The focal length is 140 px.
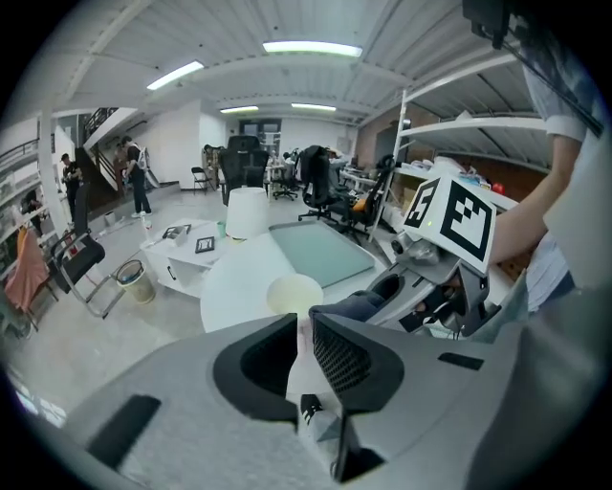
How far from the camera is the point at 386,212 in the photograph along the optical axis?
2.595 metres

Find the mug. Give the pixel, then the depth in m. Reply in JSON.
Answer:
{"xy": [295, 292], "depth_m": 0.197}

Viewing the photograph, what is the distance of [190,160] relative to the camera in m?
3.215

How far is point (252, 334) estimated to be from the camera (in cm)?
7.3

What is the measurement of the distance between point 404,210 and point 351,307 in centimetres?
131.6

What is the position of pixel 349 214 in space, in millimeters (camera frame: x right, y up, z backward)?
(511, 339, -1635)

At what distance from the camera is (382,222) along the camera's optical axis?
102.69 inches

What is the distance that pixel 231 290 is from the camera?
289 millimetres

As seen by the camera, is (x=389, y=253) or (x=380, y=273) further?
(x=389, y=253)

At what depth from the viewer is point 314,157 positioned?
67.21 inches

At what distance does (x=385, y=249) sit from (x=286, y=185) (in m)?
2.789

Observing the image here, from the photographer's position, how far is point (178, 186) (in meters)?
3.502

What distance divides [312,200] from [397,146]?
4.271ft

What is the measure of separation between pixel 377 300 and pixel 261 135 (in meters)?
5.653

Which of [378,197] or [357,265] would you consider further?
[378,197]

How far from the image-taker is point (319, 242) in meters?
0.496

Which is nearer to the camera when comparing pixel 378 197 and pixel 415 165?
pixel 415 165

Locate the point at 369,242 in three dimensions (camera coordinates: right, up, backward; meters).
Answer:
(0.896, 0.016, -1.935)
